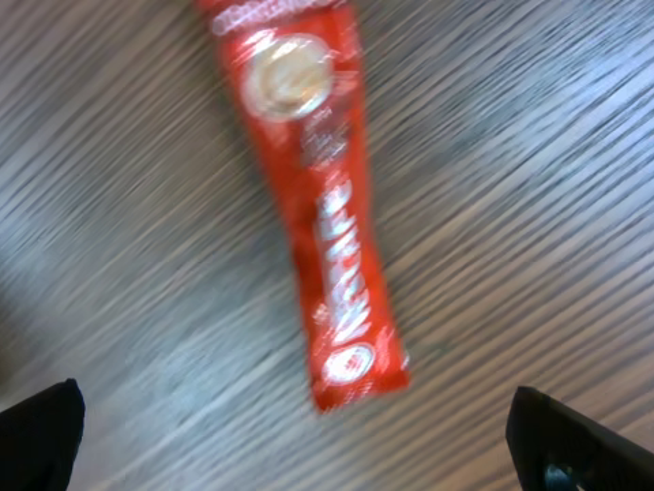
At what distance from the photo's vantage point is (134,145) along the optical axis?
0.108 m

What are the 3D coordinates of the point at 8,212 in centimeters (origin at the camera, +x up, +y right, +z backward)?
(0.9, -8.3, -10.9)

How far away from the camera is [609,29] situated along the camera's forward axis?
0.119 m

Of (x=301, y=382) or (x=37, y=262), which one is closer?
(x=37, y=262)

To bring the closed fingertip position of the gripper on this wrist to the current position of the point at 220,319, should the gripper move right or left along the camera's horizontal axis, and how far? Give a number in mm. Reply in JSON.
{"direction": "left", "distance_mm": 26}

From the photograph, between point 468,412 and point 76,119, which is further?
point 468,412

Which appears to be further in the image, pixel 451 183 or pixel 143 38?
pixel 451 183

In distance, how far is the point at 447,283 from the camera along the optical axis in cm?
14.6

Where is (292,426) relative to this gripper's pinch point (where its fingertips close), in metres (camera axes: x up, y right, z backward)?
(-0.032, -0.006, -0.067)

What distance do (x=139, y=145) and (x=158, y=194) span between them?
1.4 cm

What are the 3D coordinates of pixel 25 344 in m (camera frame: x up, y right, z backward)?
(-0.030, -0.091, -0.127)

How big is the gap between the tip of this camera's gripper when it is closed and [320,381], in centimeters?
4.4

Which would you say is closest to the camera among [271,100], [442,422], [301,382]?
[271,100]

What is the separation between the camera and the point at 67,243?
115 mm

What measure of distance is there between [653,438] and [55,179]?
0.854 ft

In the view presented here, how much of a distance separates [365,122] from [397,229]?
0.034m

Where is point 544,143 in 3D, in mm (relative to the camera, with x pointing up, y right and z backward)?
(29, 62, -130)

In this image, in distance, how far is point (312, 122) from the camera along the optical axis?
101 millimetres

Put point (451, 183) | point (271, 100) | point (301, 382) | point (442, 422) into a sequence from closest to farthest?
point (271, 100)
point (451, 183)
point (301, 382)
point (442, 422)

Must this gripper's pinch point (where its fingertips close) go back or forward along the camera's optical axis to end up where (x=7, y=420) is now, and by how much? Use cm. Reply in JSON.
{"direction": "back", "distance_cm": 2.5}

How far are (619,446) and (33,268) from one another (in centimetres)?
13.6

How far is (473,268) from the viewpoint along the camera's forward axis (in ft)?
0.476

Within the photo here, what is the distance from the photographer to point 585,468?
74 mm

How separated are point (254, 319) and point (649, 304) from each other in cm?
14.3

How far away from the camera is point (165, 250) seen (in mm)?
122

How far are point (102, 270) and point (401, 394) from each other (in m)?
0.112

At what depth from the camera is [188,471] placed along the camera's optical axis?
163 millimetres
